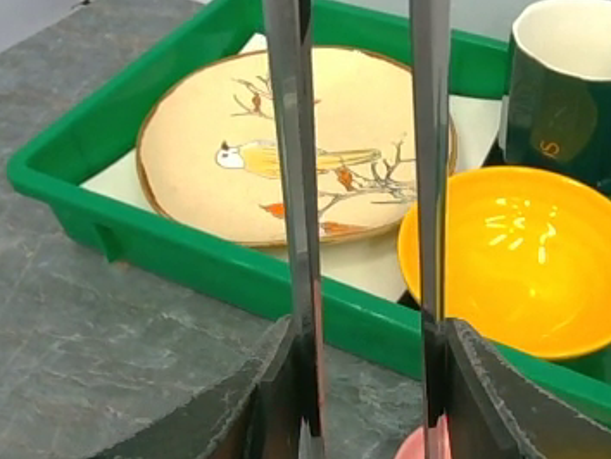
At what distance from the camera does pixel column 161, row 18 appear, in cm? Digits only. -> 61.9
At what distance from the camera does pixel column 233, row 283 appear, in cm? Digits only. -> 35.5
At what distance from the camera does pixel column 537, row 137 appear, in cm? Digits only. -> 36.1
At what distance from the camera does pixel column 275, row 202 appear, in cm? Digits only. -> 40.7
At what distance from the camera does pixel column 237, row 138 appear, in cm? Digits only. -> 45.0
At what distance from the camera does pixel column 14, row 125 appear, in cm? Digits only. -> 52.1
